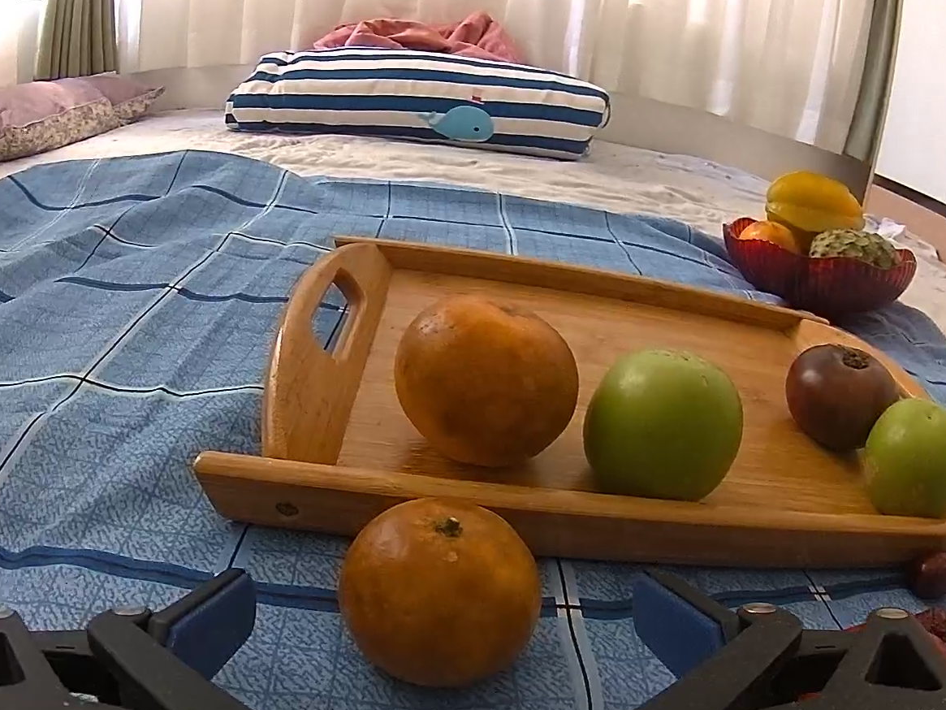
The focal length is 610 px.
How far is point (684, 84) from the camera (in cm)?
139.8
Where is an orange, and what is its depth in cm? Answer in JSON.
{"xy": [439, 592], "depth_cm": 14.1}
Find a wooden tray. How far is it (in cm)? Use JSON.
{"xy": [613, 520], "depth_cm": 19.2}
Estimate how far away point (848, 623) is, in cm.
18.5
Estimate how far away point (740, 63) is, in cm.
133.7
